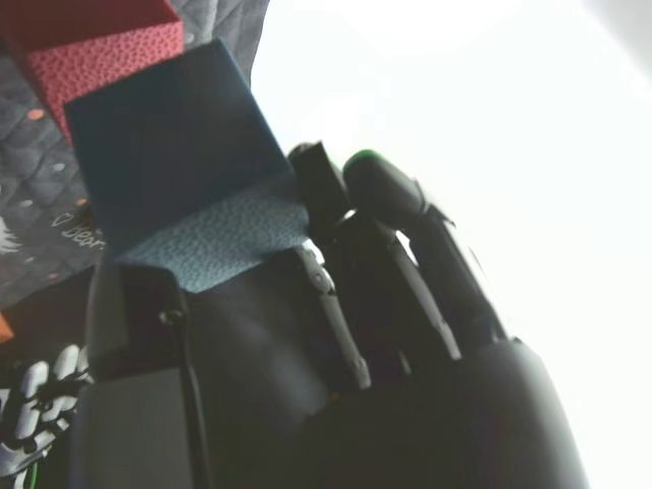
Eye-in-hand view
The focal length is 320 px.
* **farther from lens, the surface at 209,33 or the surface at 70,89:** The surface at 209,33
* **the surface at 87,86 depth (from camera):** 0.132 metres
* **point-to-point distance the surface at 87,86–the surface at 70,89:** 0.006 metres
